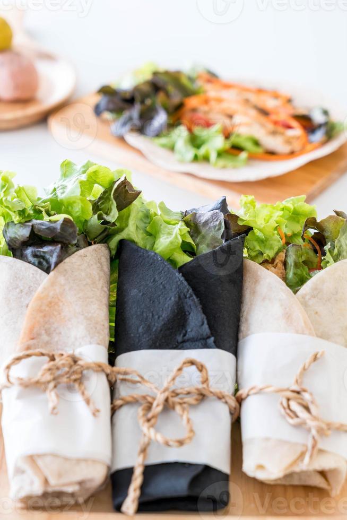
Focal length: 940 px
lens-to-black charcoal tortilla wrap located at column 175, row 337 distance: 51.6 cm
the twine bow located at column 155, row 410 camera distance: 48.4 cm
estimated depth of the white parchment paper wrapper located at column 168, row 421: 48.9 cm
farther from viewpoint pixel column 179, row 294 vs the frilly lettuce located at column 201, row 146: the frilly lettuce located at column 201, row 146
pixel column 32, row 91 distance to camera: 111.8 cm
